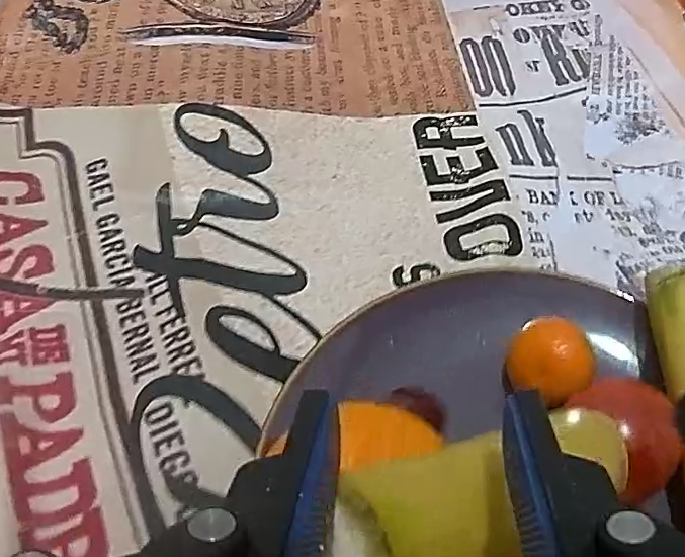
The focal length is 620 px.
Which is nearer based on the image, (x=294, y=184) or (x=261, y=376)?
(x=261, y=376)

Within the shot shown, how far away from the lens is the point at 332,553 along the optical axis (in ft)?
0.374

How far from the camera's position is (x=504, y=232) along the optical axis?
0.995ft

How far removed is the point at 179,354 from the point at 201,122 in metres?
0.151

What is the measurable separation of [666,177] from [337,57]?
0.225 metres

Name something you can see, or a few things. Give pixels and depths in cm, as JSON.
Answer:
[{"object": "dark plate", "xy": [424, 328], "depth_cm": 24.7}, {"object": "table", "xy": [243, 164], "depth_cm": 33.9}, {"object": "red tomato", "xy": [637, 439], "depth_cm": 18.1}]

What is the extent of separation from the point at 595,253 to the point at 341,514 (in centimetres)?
23.1

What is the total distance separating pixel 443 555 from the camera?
0.123 m

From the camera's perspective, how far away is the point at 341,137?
35.9cm

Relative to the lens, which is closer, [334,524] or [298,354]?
[334,524]

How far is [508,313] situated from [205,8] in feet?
0.956

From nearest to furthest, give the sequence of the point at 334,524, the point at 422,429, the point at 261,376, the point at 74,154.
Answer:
the point at 334,524 < the point at 422,429 < the point at 261,376 < the point at 74,154

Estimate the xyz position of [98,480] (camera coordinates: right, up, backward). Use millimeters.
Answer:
(-96, -78, -219)

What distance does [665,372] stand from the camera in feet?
0.685

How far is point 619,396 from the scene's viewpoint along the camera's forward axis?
0.628ft

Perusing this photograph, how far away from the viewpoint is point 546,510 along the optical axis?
0.083 metres

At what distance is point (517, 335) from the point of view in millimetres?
228

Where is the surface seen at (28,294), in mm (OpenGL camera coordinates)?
(-154, -9, -278)
